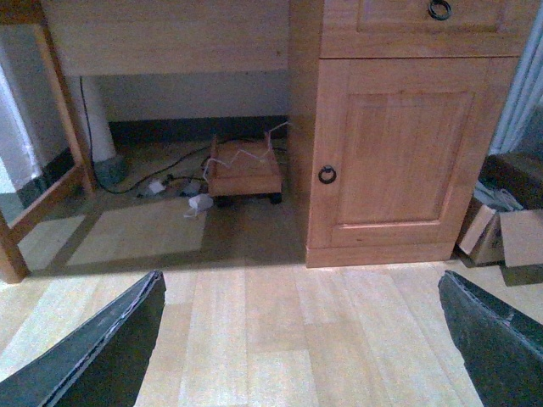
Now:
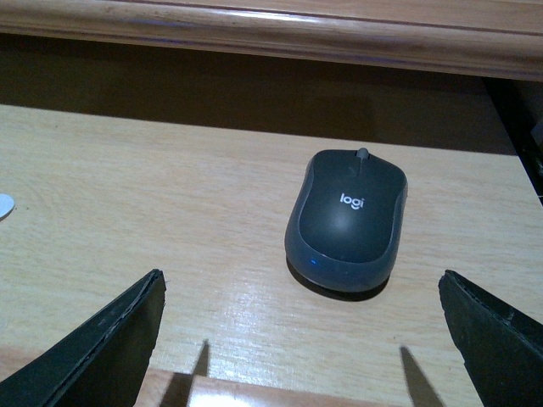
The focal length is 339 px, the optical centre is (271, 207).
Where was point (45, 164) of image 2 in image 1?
out of view
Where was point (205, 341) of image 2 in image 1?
out of view
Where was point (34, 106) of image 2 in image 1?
out of view
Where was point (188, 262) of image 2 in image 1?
out of view
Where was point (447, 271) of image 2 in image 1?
on the gripper
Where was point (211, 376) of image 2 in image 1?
out of view
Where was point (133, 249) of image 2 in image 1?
out of view
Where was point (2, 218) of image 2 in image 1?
out of view
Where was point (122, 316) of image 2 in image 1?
on the gripper
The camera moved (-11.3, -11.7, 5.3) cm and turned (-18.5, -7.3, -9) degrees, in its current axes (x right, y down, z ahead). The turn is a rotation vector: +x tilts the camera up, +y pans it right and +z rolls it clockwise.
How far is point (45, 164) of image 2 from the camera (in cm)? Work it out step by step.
Match in image 1: out of view, so can't triangulate
Estimated depth ≈ 22.4 cm
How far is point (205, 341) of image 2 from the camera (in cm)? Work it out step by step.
Match in image 1: out of view, so can't triangulate
Estimated depth ≈ 15.4 cm
